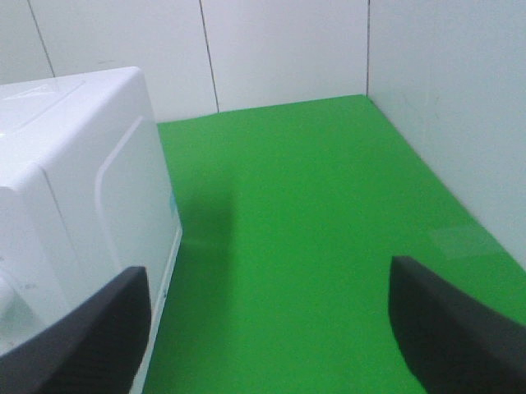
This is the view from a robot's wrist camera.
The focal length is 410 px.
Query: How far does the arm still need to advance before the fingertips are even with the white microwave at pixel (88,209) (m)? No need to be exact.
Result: Approximately 0.18 m.
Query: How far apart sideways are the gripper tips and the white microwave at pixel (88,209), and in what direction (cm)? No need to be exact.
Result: Probably 13 cm left.
